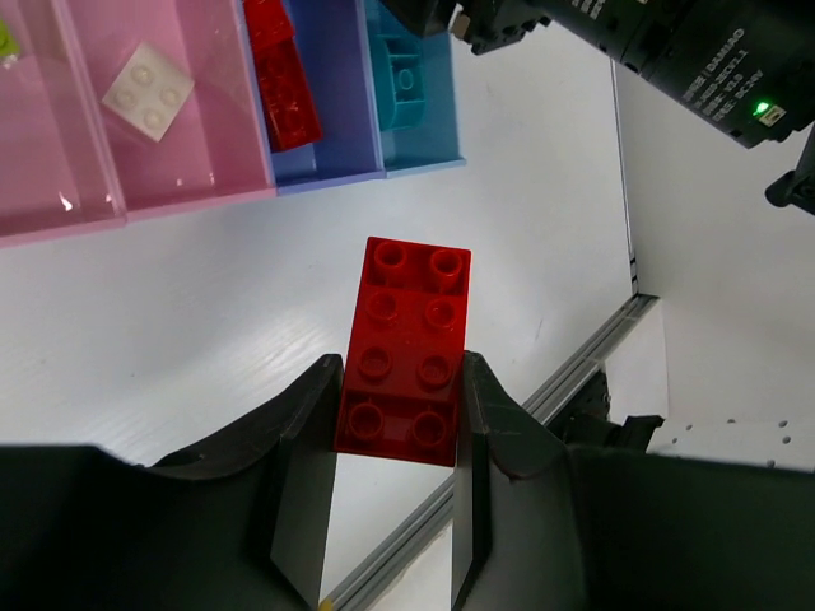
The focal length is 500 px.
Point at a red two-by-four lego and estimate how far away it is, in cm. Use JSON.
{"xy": [408, 350], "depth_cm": 13.5}
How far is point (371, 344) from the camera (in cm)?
13.5
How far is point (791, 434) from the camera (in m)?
0.385
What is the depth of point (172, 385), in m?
0.313
